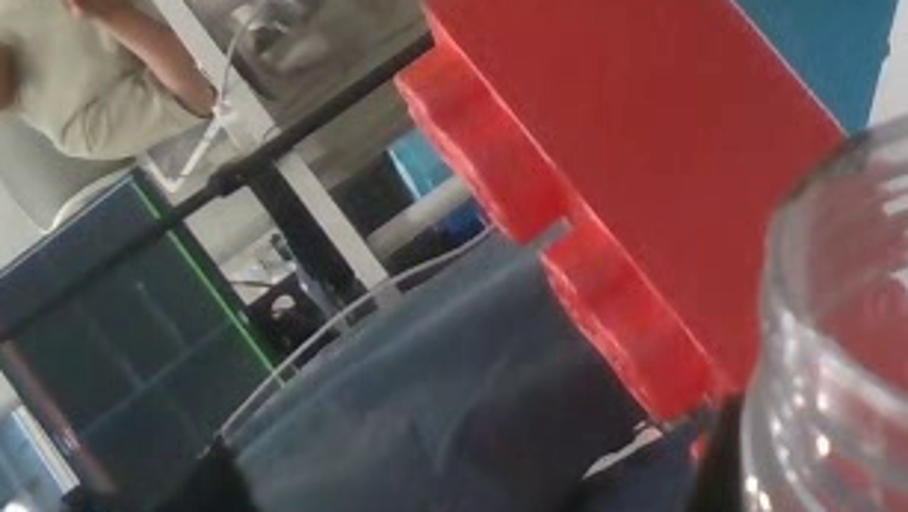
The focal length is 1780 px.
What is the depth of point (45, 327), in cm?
247.9
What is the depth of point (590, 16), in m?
1.056
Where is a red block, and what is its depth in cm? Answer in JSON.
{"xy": [595, 87], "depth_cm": 103.9}
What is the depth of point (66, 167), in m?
2.966
